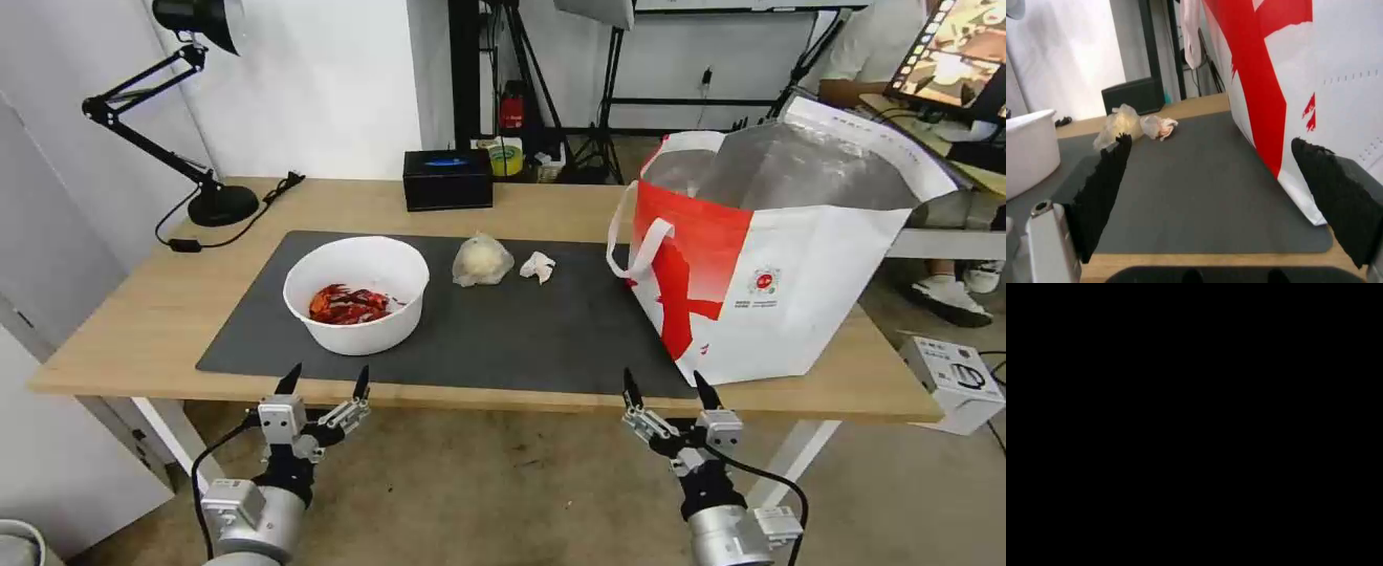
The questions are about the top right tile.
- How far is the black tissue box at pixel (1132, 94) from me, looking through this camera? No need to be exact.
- Roughly 71 centimeters.
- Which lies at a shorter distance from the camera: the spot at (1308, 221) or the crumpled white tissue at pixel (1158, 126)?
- The spot at (1308, 221).
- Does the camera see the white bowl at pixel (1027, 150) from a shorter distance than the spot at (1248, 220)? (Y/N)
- N.
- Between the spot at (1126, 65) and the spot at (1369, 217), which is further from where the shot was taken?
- The spot at (1126, 65).
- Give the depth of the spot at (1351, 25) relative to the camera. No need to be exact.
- Roughly 14 centimeters.
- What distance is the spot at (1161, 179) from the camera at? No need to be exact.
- Roughly 31 centimeters.
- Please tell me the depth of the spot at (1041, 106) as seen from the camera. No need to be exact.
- Roughly 97 centimeters.
